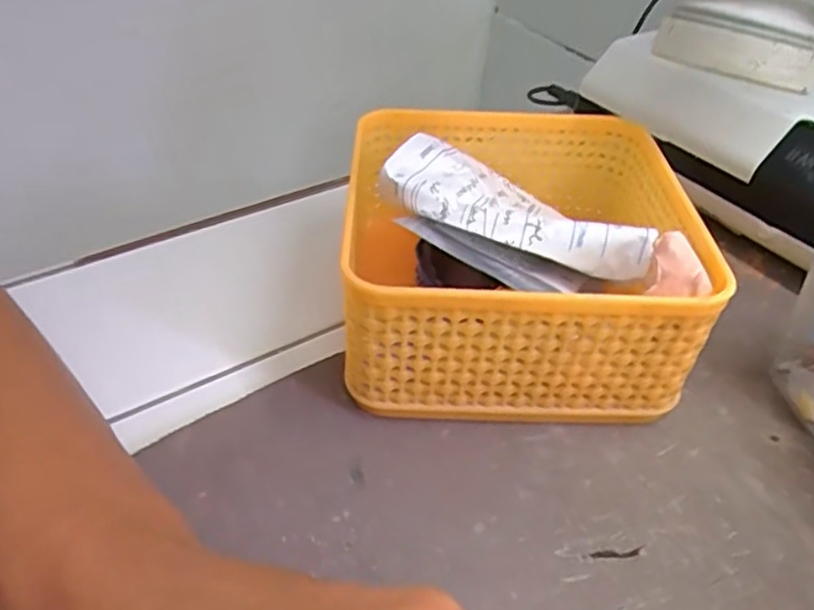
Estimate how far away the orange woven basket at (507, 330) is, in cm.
26.8
